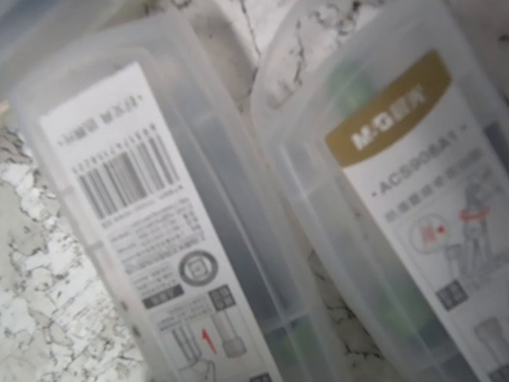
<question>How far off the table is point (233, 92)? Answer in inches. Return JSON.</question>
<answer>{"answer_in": 0.0}</answer>
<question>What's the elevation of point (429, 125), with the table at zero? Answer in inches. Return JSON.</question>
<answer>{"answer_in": 0.7}</answer>
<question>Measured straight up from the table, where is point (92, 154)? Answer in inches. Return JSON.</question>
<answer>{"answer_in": 0.7}</answer>
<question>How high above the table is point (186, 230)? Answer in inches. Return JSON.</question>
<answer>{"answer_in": 0.7}</answer>
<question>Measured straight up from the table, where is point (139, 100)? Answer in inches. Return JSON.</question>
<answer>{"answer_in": 0.6}</answer>
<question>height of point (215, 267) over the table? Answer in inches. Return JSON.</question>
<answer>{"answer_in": 0.7}</answer>
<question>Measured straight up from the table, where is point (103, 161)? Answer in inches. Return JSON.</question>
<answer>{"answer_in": 0.7}</answer>
